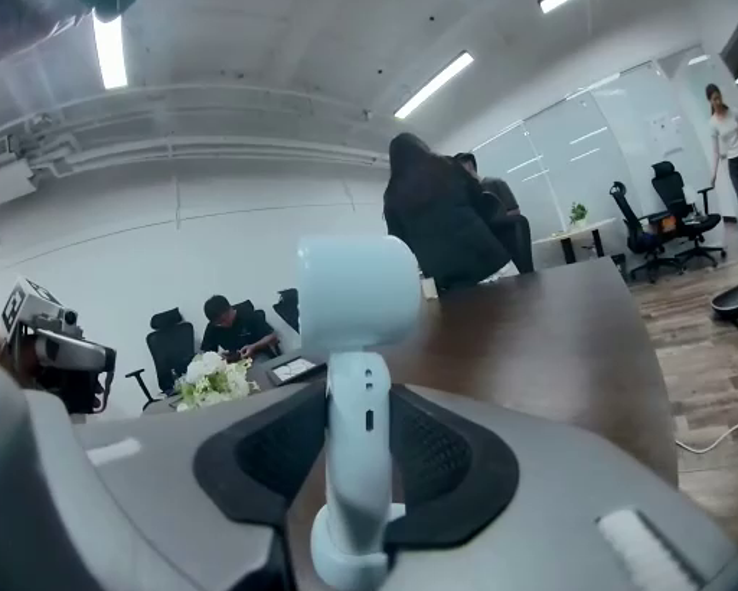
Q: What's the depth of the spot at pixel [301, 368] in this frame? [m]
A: ~0.480 m.
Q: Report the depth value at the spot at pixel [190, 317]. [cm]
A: ~188.6 cm.
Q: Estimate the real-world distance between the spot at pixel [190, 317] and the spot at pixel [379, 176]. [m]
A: ~3.847 m.
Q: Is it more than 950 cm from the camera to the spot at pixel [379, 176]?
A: No.
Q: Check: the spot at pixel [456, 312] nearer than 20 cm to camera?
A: No.
